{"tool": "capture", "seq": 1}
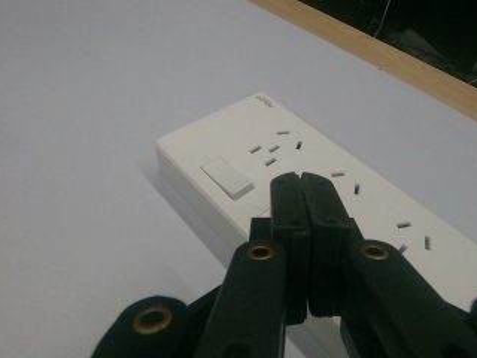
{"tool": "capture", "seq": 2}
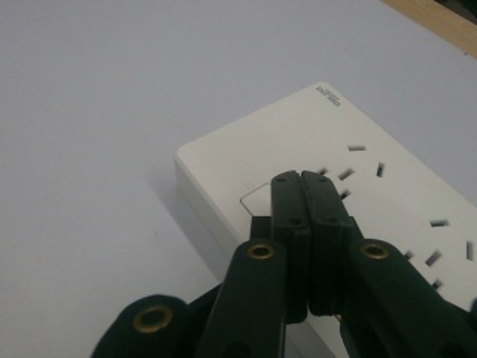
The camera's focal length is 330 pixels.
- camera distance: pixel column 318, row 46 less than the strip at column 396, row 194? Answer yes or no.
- no
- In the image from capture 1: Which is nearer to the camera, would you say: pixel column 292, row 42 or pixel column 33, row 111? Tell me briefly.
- Pixel column 33, row 111 is nearer the lens.
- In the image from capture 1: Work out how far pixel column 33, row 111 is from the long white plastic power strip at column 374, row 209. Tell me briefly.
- I'd say 24.1 centimeters.
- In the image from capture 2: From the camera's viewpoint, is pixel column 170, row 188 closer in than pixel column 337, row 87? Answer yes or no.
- yes
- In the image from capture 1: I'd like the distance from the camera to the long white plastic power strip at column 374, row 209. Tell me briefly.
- Estimated at 16.6 centimeters.
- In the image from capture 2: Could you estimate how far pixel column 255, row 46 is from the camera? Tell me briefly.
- About 21.9 centimeters.
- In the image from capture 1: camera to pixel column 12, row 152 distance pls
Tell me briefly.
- Close to 21.5 centimeters.
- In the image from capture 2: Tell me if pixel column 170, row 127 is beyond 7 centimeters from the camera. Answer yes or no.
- yes
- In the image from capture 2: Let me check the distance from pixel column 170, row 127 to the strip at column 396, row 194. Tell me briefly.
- 11.4 centimeters or so.
